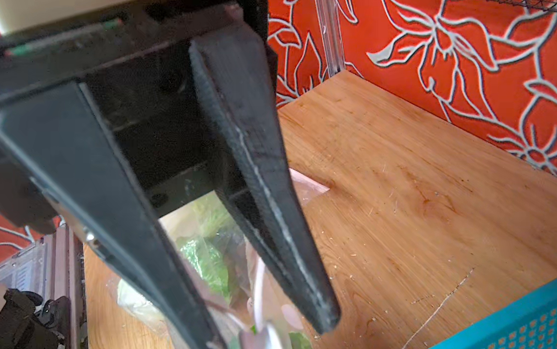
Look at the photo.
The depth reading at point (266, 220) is 9 cm.
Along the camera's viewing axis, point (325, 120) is 73 cm out.
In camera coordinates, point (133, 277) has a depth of 8 cm.
